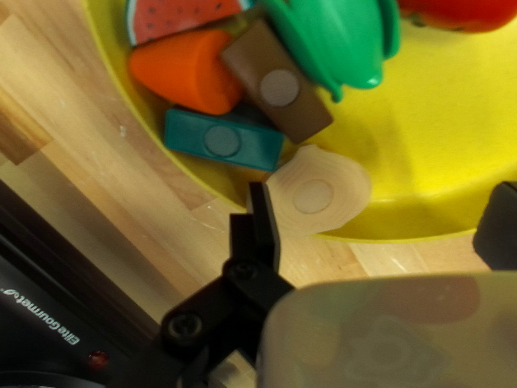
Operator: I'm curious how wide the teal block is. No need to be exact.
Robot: 0.02 m
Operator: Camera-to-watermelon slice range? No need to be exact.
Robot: 0.14 m
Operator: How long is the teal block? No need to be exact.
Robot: 0.05 m
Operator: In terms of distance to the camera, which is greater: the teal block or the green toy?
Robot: the teal block
